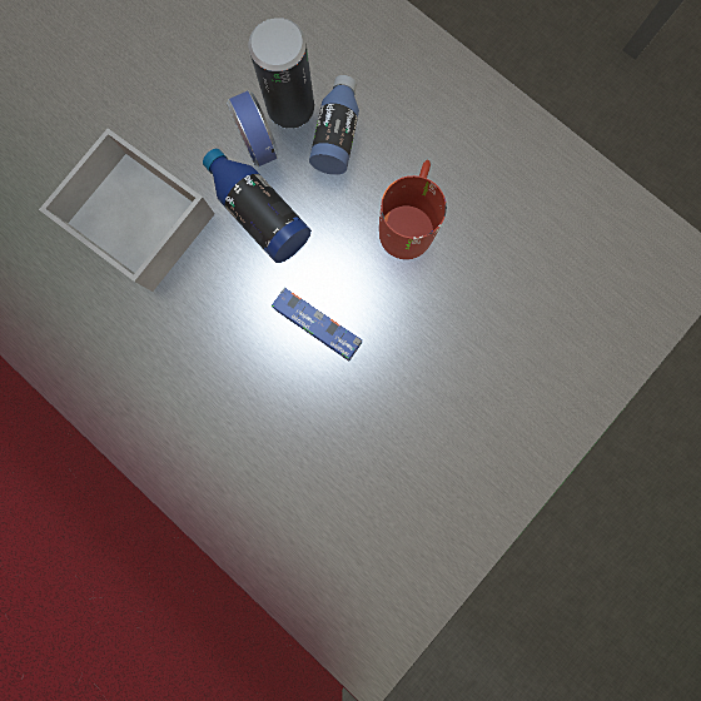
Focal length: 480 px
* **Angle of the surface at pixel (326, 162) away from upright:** 0°
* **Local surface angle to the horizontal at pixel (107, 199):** 0°
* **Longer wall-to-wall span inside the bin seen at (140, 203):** 142 mm
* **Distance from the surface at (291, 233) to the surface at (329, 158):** 117 mm
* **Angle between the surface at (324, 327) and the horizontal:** 0°
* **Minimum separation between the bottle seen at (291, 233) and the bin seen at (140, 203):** 14 mm
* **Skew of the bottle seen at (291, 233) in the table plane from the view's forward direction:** 37°
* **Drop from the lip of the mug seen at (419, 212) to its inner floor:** 78 mm
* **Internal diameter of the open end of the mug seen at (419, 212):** 73 mm
